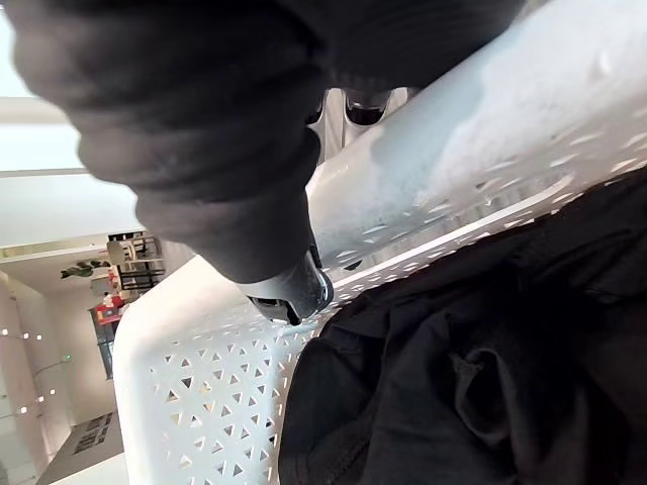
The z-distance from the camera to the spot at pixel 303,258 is 8.1 centimetres.
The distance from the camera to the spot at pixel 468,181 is 7.6 centimetres.
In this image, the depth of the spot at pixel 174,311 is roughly 12.4 centimetres.
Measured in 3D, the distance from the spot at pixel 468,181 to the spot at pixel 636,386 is 10.0 centimetres.
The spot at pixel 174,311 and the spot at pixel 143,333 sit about 2.4 centimetres from each other.
